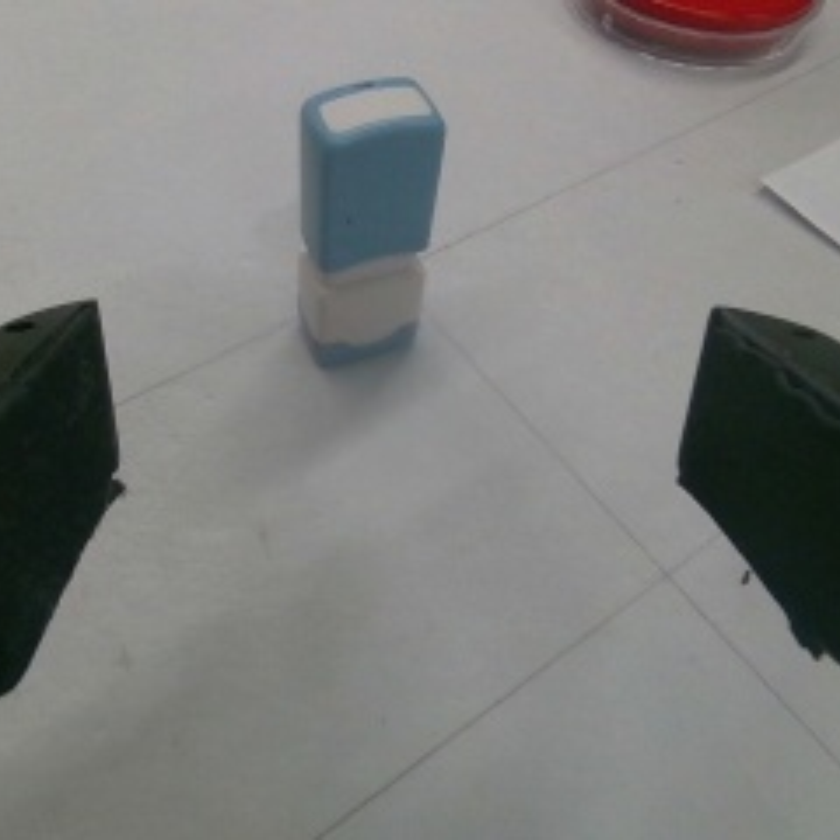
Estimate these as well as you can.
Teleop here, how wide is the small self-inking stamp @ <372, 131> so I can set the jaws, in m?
0.023
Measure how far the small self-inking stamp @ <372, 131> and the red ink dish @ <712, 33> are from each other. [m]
0.164
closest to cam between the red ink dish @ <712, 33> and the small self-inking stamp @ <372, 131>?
small self-inking stamp
